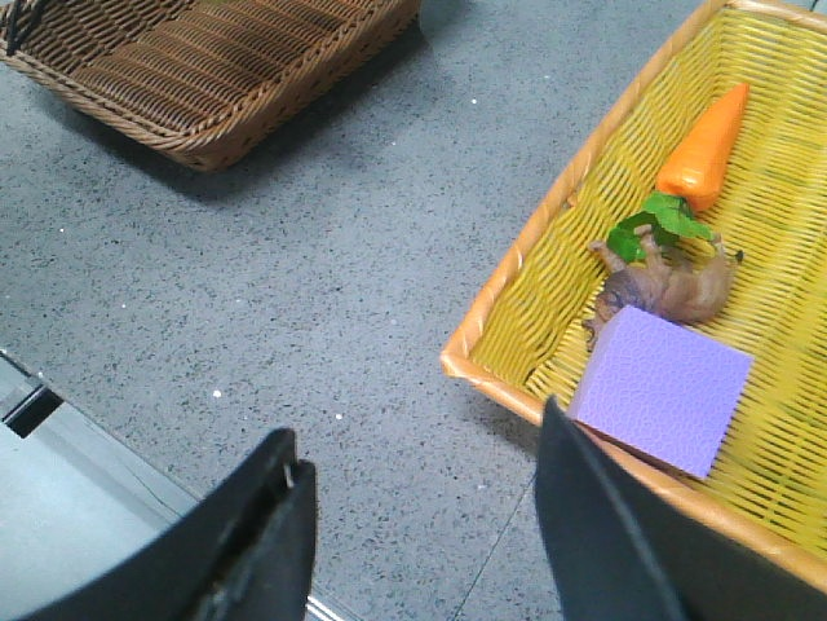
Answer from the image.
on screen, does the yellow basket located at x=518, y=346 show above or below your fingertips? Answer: In the shot, the yellow basket located at x=518, y=346 is above the fingertips.
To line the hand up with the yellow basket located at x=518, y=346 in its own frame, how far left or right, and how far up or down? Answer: Aligning the claw with the yellow basket located at x=518, y=346 in gripper coordinates takes 5.6cm to the right and 7.9cm down.
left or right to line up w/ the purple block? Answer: Pretty sure it's right.
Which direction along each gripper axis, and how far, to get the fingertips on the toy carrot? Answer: Looks like 17.8cm to the right, 0.0cm up and 32.1cm forward.
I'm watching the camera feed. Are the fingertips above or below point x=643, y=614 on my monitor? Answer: In the photo, the fingertips are above point x=643, y=614.
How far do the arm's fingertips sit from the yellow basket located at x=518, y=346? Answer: The gap is 24.3cm.
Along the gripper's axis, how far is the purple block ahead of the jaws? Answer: Close to 16.0cm.
